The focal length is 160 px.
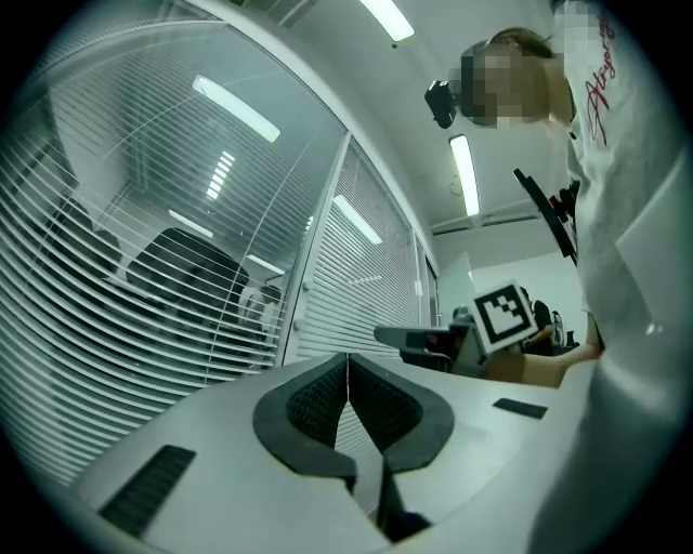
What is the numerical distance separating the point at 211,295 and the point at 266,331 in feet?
0.52

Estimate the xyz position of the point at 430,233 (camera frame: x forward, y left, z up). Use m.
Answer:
(2.688, -1.512, 0.763)

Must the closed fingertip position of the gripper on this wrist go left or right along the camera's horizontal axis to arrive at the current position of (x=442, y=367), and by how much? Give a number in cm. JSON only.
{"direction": "right", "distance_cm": 9.7}

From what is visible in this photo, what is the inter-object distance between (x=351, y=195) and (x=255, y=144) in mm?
504

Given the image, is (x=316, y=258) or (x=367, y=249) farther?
(x=367, y=249)

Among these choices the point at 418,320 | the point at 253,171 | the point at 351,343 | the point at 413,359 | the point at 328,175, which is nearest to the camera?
the point at 413,359

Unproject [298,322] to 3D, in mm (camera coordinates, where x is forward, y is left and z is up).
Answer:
(407, 124, -123)

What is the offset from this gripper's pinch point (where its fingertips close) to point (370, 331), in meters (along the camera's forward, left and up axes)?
(0.574, -0.100, -0.190)

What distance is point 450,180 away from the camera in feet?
6.88

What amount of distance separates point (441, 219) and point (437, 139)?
150.3 cm

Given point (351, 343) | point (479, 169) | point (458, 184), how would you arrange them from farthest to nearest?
point (458, 184), point (479, 169), point (351, 343)

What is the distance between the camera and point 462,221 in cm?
268.4

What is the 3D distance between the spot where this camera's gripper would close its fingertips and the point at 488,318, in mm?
139

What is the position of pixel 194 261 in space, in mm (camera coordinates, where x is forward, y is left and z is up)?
(266, 313, 30)

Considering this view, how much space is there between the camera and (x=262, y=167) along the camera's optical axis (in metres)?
0.42

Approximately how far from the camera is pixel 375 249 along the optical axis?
2.833 feet

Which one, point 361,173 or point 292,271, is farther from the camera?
point 361,173

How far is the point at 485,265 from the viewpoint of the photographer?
2211mm

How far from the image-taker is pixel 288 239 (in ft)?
1.54

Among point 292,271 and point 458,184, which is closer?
point 292,271

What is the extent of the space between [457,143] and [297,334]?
1882mm

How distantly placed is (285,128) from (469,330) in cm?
82.6

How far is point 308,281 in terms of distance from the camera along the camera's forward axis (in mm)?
466

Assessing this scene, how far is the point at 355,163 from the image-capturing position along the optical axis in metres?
0.90

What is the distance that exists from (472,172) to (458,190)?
118.6cm

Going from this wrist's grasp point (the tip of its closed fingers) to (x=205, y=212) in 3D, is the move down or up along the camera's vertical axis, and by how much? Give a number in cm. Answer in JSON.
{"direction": "up", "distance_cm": 19.6}

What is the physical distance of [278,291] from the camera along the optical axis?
422 mm
